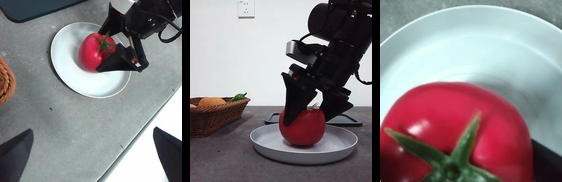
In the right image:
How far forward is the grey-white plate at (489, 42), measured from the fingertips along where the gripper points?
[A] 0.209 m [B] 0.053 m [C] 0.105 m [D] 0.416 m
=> [B] 0.053 m
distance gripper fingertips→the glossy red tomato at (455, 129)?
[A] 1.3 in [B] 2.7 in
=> [A] 1.3 in
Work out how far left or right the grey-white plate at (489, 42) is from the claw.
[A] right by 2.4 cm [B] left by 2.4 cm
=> [A] right by 2.4 cm
